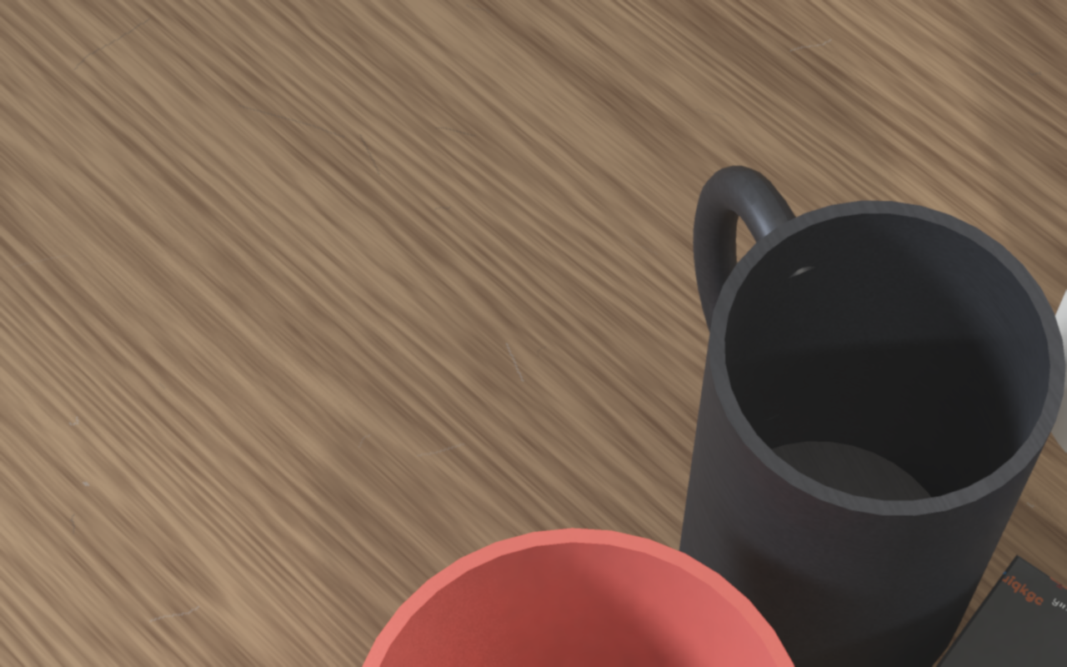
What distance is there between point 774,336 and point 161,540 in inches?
6.25

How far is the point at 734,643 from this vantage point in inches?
17.18

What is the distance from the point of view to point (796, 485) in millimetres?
412

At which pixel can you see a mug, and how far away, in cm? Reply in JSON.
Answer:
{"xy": [865, 407], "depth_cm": 51.5}

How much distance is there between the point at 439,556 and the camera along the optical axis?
0.525m

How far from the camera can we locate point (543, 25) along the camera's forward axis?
59.8cm

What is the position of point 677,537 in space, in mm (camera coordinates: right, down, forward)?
(35, 49, 527)

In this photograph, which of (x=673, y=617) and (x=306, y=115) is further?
(x=306, y=115)

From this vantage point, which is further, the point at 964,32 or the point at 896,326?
the point at 964,32

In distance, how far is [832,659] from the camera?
0.479 m

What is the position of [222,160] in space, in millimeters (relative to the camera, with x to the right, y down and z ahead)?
(-82, -46, 578)

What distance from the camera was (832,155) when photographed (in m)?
0.578

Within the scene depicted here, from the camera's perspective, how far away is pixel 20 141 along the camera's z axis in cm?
58.1

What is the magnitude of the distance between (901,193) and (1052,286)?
4.6 centimetres

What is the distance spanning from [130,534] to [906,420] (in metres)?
0.187

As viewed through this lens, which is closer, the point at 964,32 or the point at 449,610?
the point at 449,610

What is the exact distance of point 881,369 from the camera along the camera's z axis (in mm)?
497

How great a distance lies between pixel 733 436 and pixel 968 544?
0.054 meters
